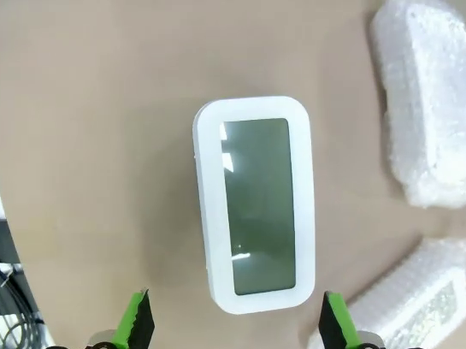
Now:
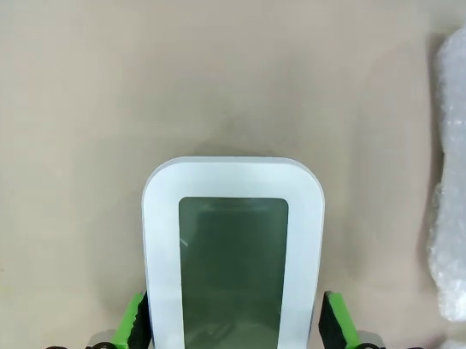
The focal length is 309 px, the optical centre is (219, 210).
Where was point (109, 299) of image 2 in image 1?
[156, 231]
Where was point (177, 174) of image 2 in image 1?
[217, 108]
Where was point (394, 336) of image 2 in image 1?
[380, 235]
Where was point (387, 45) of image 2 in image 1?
[335, 23]
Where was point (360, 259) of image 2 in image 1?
[340, 172]
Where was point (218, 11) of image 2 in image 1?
[217, 11]
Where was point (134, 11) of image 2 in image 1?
[157, 13]
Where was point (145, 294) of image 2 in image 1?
[197, 201]
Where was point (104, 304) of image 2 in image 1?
[152, 237]
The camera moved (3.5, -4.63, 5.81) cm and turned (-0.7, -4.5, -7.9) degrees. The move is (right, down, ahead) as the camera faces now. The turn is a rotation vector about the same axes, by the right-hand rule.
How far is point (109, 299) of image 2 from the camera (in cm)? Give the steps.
Match in image 1: (156, 231)
Lens distortion: too large to triangulate
Estimated depth ≈ 17.2 cm
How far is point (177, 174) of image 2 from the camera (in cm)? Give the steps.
Match in image 1: (217, 108)
Lens distortion: small
Corrected for the turn = (217, 108) rotated by (0.7, 4.5, 7.9) degrees = (256, 106)
Shift in x = 256 - 177 = 79 px
Pixels from centre = 256 - 219 = 37 px
Depth = (focal length * move right - pixels from centre * move ahead) / shift = (309 * 3.5 - 37 * 5.81) / 79 = (1081.5 - 214.97) / 79 = 866.53 / 79 = 11.0 cm
